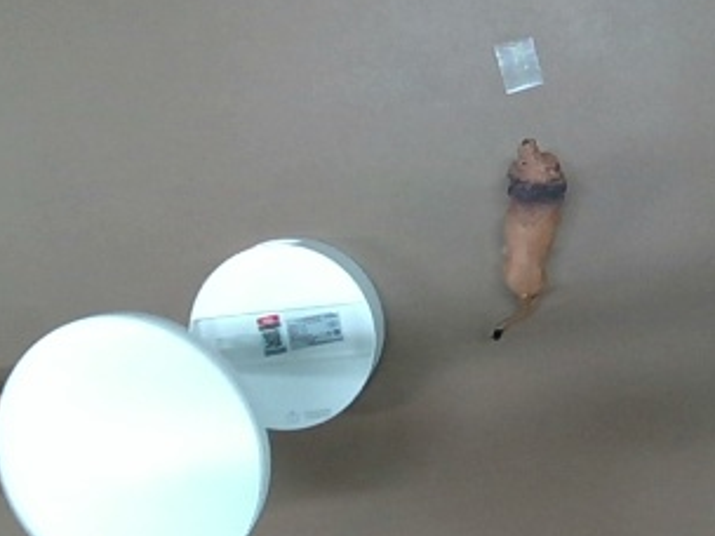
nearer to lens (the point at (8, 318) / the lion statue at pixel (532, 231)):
lion statue at pixel (532, 231)
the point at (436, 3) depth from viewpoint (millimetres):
557
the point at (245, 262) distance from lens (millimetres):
569
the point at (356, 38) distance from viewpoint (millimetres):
569
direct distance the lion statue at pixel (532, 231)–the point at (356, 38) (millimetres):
168
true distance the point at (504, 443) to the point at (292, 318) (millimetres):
159
